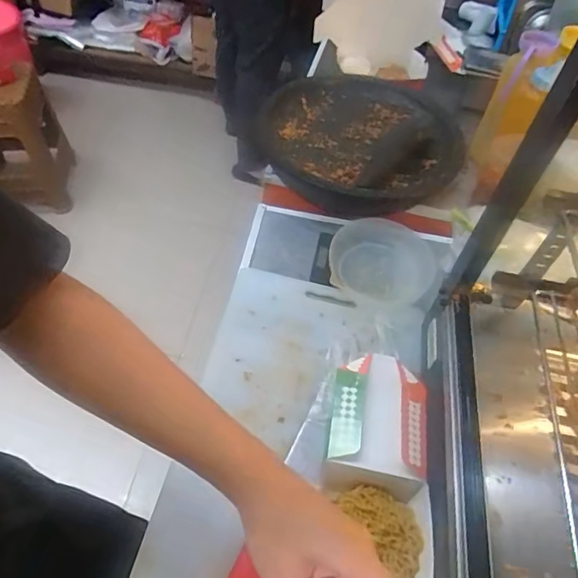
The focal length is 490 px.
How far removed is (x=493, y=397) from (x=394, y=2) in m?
0.856

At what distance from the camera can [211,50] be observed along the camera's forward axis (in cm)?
202.2

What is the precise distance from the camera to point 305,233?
812mm

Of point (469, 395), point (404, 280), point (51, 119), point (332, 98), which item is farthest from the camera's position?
point (51, 119)

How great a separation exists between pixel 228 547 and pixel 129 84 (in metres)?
2.347

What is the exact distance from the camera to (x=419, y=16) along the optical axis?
1.035 meters

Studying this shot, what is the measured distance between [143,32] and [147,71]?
19.4 centimetres

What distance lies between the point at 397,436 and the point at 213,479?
0.262 metres

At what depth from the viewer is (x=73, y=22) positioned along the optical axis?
2.144m

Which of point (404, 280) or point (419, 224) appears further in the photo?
point (419, 224)

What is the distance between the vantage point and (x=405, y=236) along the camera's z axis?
0.779m

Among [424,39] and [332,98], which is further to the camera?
[424,39]

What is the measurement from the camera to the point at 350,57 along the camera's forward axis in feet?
3.572

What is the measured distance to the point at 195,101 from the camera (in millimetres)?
2322

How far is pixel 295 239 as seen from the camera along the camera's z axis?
80.3 cm

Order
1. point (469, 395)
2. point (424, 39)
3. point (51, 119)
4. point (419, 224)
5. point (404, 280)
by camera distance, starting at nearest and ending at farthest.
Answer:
point (469, 395), point (404, 280), point (419, 224), point (424, 39), point (51, 119)

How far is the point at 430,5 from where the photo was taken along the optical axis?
1039 millimetres

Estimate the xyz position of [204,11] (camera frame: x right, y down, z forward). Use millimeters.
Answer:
(-376, -1241, 2140)

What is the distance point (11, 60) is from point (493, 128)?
1517mm

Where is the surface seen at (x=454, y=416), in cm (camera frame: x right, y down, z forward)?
(18.1, 13.8, 54.0)

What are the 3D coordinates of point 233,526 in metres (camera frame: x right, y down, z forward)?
(-0.057, 0.246, 0.513)

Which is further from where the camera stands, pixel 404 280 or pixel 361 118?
pixel 361 118

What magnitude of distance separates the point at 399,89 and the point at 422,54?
0.579 feet
